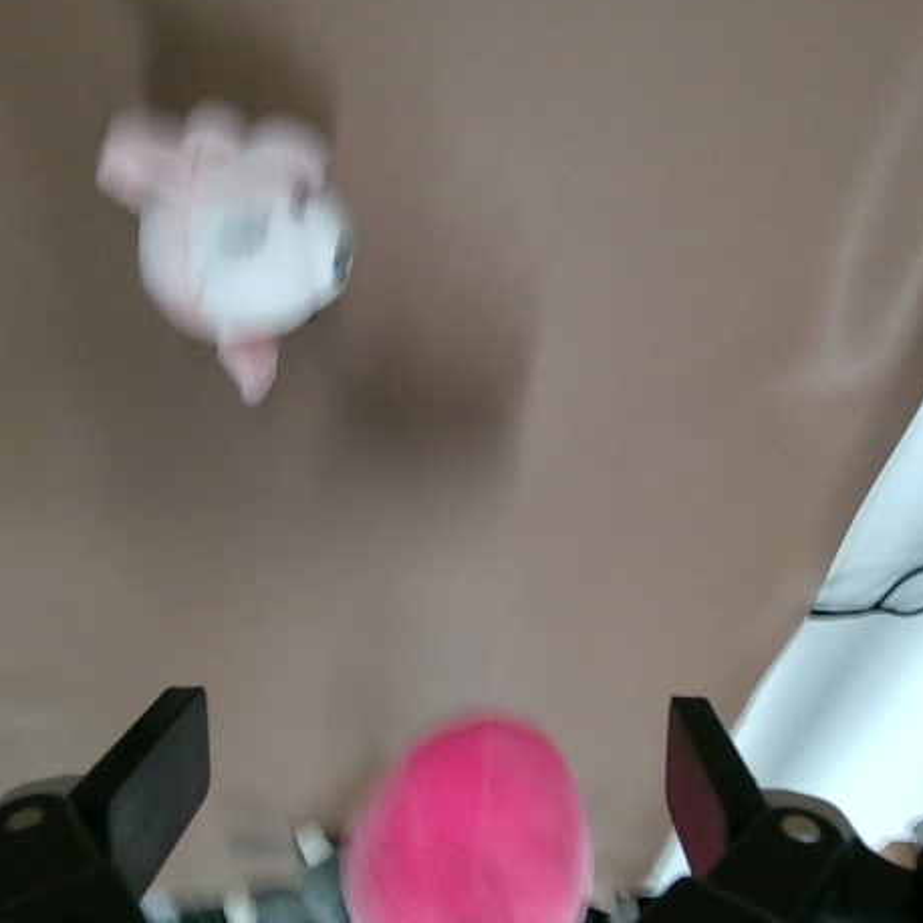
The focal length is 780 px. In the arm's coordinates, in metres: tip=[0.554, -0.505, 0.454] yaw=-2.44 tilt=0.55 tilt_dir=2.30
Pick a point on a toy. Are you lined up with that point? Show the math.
Toy: pixel (246, 232)
Where the gripper would land: (454, 155)
Offset right in the picture ~ -0.107 m
Offset up in the picture ~ 0.000 m
Picture right, in the arm's axes = (cos(yaw), sin(yaw)) = (cos(-2.44), sin(-2.44)) = (-0.764, -0.645)
Picture up, in the arm's axes = (-sin(yaw), cos(yaw)) = (0.645, -0.764)
Move = offset right * picture right + offset up * picture up = -0.107 * (-0.764, -0.645) + 0.000 * (0.645, -0.764) = (0.082, 0.069) m
Goal = tip + move = (0.554, -0.505) + (0.082, 0.069) = (0.636, -0.436) m
Distance to move = sqrt(0.082**2 + 0.069**2) = 0.107 m
Lined up (within 0.02 m)? 0.107 >= 0.02, so no
